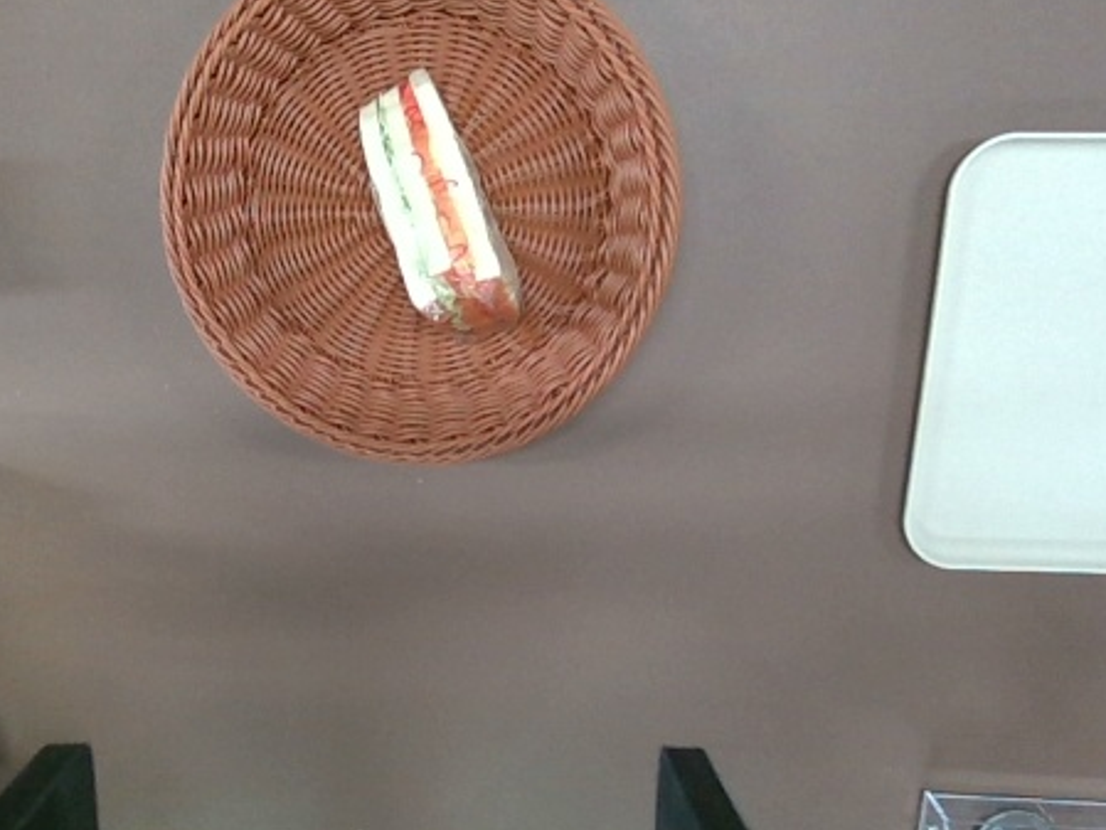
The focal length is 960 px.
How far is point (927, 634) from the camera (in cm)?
62.8
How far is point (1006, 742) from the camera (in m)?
0.644
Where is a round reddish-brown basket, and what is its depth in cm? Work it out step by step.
Pixel: (252, 171)
Edges: (161, 193), (681, 193)
Size in pixels = 681 - 161 = 520 px
Actual size: about 29.2 cm
Depth = focal length * actual size / size in pixels = 960 * 29.2 / 520 = 53.9 cm
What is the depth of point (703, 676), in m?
0.650
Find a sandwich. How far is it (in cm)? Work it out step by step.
Pixel: (434, 203)
Edges: (387, 228), (482, 187)
Size in pixels = sqrt((482 - 387)^2 + (228 - 187)^2) = 103 px
Actual size: about 5.3 cm
Depth = focal length * actual size / size in pixels = 960 * 5.3 / 103 = 49.4 cm
